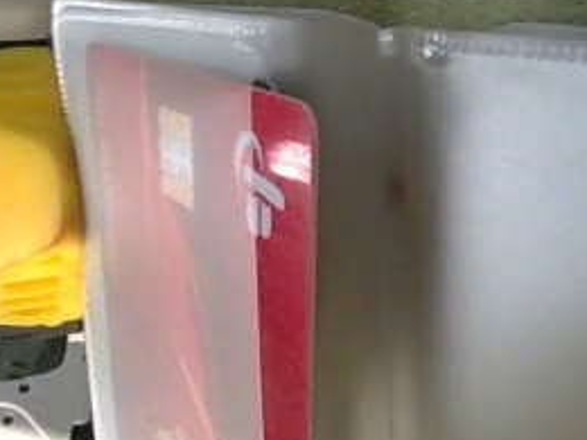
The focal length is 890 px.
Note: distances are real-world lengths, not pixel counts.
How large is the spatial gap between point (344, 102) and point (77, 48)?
5.2 centimetres

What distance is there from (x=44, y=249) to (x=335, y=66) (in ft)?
0.232

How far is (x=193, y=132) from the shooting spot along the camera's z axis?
111 millimetres

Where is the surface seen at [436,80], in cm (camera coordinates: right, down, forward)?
(1.5, -1.4, 9.1)

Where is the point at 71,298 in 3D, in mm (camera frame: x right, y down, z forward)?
(-40, 14, 161)

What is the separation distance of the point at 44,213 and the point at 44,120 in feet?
0.053

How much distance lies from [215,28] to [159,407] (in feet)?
0.211

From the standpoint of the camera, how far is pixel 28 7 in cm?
20.8

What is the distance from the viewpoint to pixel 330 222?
9.7 cm

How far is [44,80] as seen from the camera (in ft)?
0.538

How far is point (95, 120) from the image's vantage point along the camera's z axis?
13.1 cm

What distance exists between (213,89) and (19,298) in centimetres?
7.3

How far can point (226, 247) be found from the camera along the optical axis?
11.0 centimetres

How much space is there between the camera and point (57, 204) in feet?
0.468

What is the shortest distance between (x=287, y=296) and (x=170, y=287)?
0.105 feet

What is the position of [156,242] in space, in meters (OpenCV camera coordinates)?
(-0.019, 0.003, 0.126)

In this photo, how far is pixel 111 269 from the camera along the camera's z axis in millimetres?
141

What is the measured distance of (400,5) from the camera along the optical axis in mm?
92
